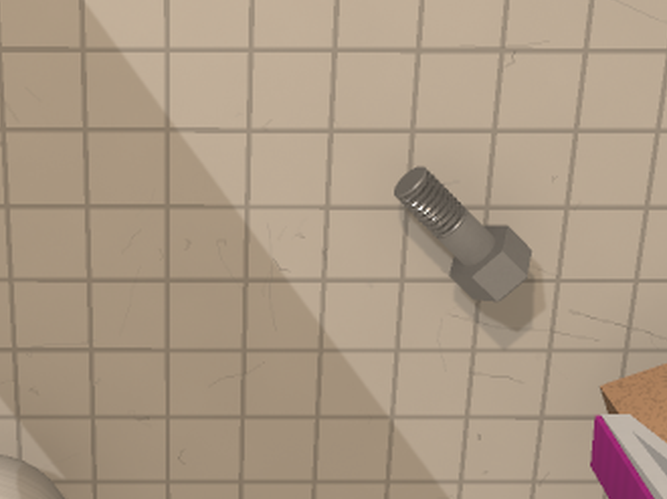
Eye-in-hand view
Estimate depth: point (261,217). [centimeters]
31.3
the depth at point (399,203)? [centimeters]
31.7
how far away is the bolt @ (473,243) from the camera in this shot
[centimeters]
30.8
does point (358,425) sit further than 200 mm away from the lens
yes
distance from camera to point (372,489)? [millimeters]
354
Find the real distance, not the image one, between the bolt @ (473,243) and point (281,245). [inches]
2.1
